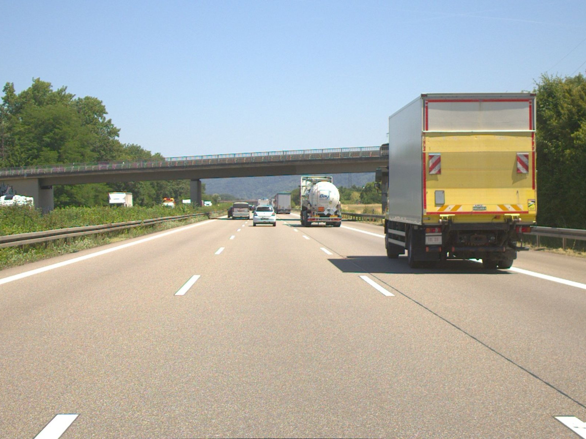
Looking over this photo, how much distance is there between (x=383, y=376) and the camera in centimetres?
1110

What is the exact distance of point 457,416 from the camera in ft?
30.0

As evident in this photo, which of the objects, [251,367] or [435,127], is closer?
[251,367]

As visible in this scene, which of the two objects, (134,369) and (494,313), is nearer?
(134,369)

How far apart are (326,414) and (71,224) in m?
33.1

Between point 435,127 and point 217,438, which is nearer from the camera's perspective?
point 217,438

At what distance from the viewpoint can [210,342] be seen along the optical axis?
45.0ft

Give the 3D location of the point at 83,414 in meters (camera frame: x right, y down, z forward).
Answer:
(-1.51, 1.40, 9.05)

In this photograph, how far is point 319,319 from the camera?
646 inches

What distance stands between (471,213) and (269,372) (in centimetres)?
1583

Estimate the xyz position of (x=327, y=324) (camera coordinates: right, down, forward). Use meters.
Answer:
(0.43, 1.32, 15.80)

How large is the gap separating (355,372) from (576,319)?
6254 millimetres

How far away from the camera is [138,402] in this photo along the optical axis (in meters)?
9.59

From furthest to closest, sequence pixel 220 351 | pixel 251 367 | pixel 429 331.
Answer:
pixel 429 331 > pixel 220 351 > pixel 251 367

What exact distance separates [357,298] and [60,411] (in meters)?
11.3

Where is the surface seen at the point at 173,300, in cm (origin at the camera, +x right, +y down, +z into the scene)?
(-185, 125, 1952)

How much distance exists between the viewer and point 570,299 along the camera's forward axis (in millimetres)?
19978

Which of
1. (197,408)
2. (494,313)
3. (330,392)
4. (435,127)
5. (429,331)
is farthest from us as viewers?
(435,127)

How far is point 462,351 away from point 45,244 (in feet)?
84.0

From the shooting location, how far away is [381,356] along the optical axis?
1246cm

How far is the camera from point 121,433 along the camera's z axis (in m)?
8.28

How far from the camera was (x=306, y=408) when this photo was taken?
9407 millimetres

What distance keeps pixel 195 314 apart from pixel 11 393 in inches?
280
